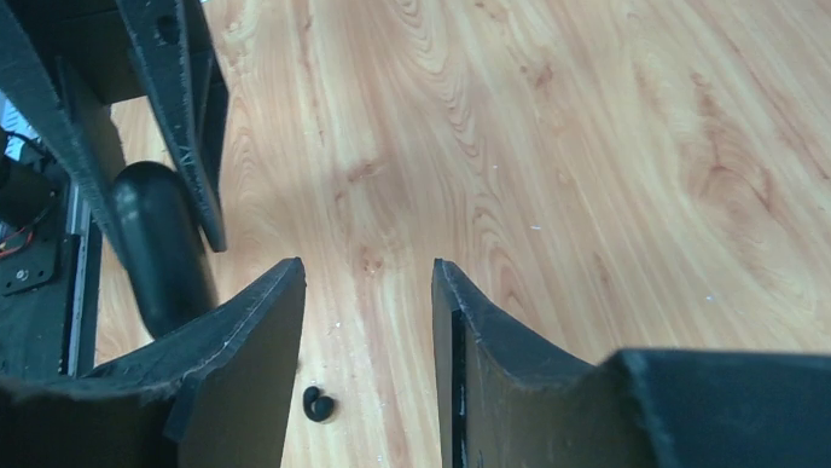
Distance of the black earbud from the gripper fingertips, in mm? Leave out the unit. -> 275
